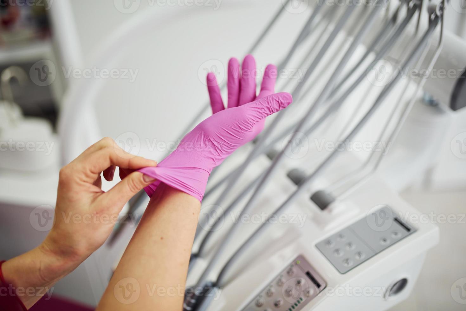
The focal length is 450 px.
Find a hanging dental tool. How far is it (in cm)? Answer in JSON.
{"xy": [332, 156], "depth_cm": 64.0}
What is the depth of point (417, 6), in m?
0.615
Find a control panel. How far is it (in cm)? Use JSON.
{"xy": [364, 239], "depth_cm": 64.1}
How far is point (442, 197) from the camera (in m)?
0.933
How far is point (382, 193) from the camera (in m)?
0.699
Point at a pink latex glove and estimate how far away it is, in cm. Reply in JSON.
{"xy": [220, 129], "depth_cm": 54.5}
